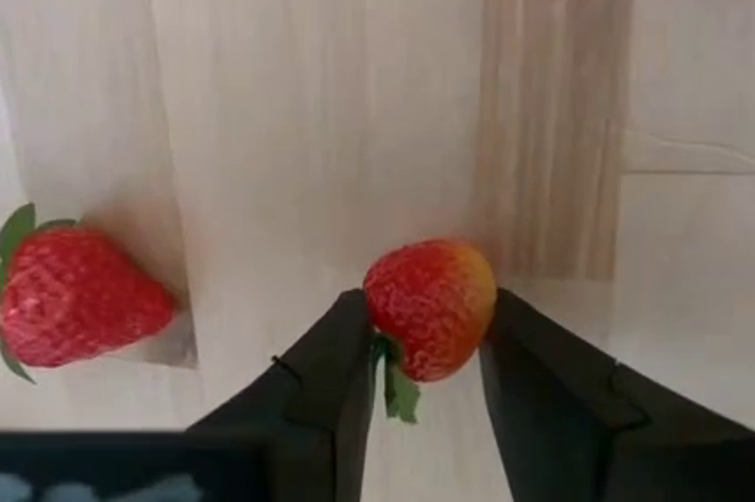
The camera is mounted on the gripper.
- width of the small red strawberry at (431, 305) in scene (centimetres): 1.8
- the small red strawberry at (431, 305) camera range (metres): 0.091
